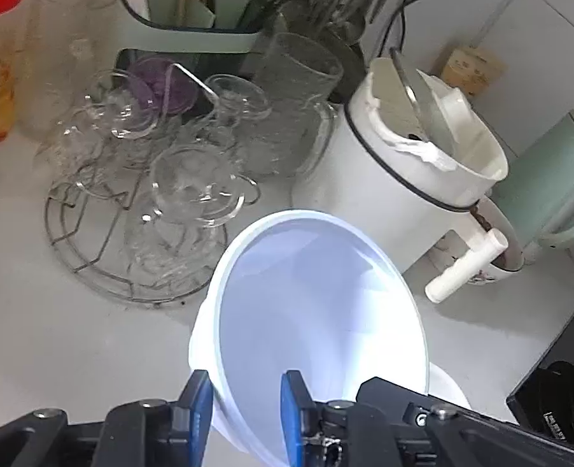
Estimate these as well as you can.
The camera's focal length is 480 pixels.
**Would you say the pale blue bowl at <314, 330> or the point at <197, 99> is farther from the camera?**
That's the point at <197, 99>.

